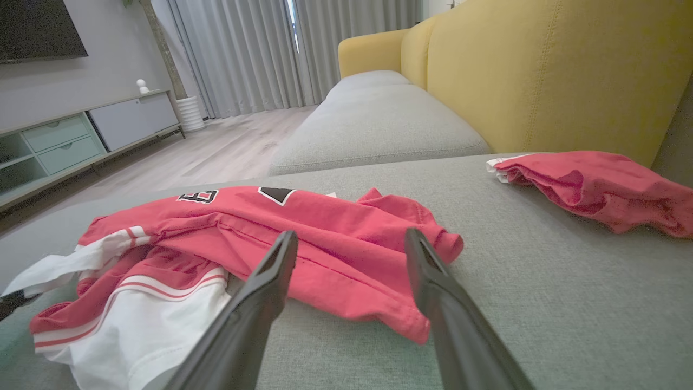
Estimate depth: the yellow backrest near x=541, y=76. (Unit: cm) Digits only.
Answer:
48.2
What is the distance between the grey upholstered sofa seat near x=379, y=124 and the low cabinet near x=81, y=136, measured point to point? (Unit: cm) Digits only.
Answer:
223.5
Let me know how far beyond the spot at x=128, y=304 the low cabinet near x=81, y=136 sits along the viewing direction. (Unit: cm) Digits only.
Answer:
159.5
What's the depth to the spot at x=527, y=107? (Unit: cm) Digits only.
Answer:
52.3
